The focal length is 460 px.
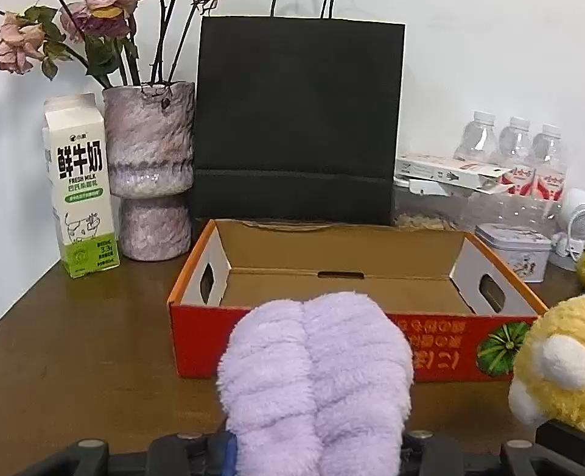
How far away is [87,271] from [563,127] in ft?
2.506

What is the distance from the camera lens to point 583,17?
1.922ft

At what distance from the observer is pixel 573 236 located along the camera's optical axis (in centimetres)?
64.9

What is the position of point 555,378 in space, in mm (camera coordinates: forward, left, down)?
(140, -96, 48)

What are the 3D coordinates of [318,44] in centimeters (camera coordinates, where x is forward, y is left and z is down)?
(52.4, -2.9, -23.8)

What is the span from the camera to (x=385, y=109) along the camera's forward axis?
0.539 metres

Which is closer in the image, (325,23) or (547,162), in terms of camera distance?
(325,23)

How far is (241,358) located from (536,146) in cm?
68.8

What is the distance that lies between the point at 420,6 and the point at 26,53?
1.739 feet

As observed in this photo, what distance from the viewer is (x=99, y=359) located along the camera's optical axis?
0.388m

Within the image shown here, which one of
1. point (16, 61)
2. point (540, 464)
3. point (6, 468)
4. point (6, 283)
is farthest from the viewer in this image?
point (6, 283)

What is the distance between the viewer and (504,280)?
443 millimetres

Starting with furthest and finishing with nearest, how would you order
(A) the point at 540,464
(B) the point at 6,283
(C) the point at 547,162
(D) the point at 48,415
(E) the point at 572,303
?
(B) the point at 6,283, (C) the point at 547,162, (D) the point at 48,415, (E) the point at 572,303, (A) the point at 540,464

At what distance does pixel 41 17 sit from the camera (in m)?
0.472

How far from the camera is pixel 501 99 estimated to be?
0.642 meters

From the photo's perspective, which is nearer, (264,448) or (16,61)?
(264,448)

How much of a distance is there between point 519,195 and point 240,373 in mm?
642

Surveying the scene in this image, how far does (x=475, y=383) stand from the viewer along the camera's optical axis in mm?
369

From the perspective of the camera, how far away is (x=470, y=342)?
0.353 metres

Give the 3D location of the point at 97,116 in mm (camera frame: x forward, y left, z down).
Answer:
(526, 245, -160)

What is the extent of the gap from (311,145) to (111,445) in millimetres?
411

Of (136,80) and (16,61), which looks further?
(136,80)

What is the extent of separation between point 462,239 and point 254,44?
14.10 inches
